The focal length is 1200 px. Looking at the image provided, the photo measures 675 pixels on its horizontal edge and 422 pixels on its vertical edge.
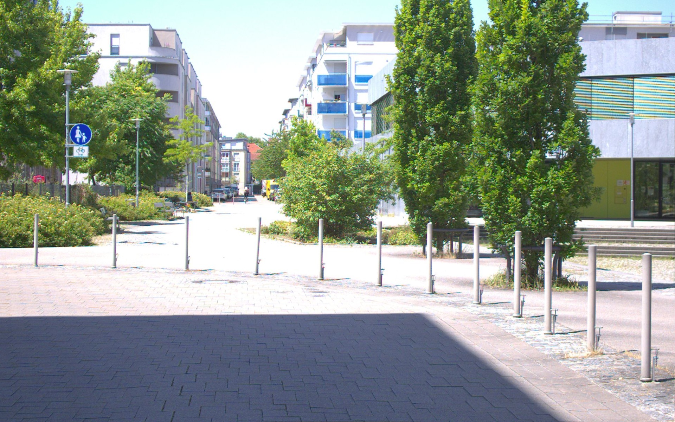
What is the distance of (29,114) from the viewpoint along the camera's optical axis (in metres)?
39.5

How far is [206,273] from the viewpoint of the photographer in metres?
20.8

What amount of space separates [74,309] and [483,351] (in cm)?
597

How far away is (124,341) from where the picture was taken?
11.9 m

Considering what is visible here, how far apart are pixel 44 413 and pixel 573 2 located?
1177 centimetres

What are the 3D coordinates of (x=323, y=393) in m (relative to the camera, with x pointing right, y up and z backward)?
(-0.08, -1.35, -8.75)

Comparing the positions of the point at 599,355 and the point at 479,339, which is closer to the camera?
the point at 599,355

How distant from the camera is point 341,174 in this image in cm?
3280

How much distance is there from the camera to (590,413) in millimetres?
8472

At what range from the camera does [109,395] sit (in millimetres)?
8693

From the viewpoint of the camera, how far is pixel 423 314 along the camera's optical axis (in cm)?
1441

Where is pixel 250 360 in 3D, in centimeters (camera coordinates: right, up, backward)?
(-73, -130, -1028)

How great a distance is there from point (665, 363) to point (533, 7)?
835cm

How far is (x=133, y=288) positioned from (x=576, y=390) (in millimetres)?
9808

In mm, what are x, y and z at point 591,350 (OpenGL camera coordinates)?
(2364, -1320, -11110)

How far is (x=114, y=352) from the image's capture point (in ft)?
36.3

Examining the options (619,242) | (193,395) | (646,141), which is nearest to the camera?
(193,395)

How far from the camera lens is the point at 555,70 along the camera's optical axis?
1799 cm

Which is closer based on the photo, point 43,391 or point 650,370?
point 43,391

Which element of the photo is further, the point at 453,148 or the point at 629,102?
the point at 629,102

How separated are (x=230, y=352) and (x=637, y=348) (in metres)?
3.79

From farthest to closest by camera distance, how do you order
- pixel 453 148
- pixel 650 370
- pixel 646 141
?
pixel 646 141, pixel 453 148, pixel 650 370

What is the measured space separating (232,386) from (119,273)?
40.1ft
